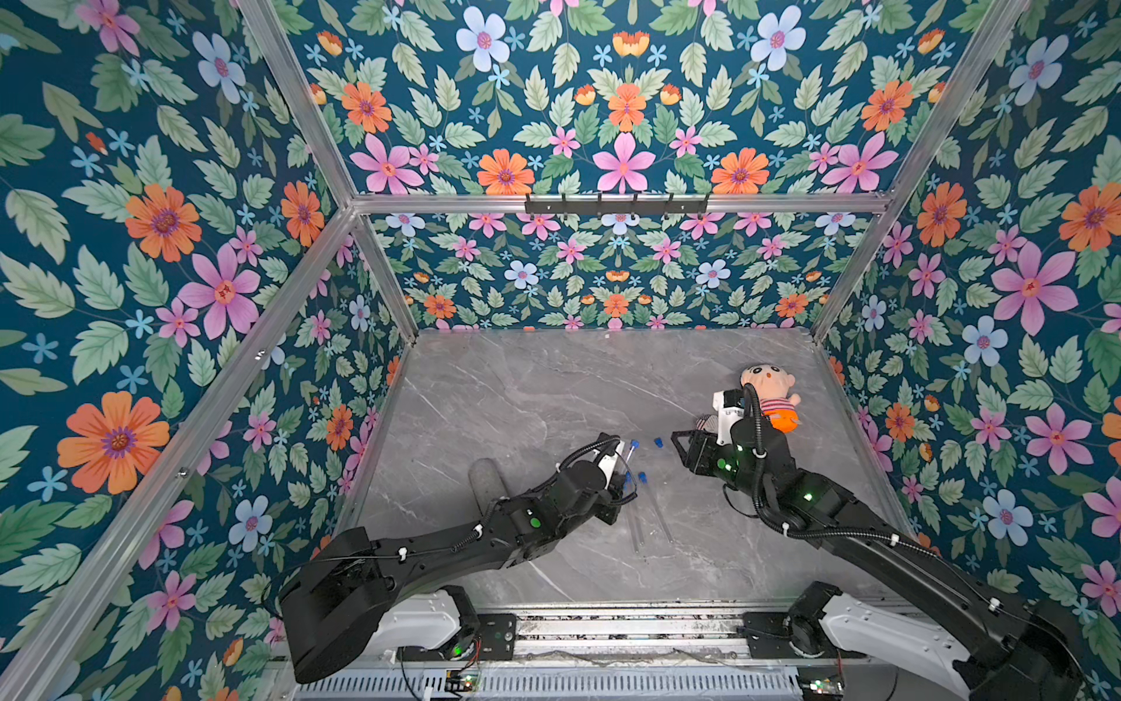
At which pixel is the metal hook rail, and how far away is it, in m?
(564, 207), 0.942 m
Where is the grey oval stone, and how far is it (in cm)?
(487, 482), 91.0 cm
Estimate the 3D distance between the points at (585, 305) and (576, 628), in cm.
77.6
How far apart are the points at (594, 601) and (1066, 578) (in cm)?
72.5
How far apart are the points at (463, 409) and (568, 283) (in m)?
0.43
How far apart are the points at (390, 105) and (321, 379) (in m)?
0.56
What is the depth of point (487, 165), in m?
0.90
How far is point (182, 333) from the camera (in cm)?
59.1
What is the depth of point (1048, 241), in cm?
64.0
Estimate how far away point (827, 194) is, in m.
0.95
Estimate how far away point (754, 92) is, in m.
0.79
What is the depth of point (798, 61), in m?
0.76
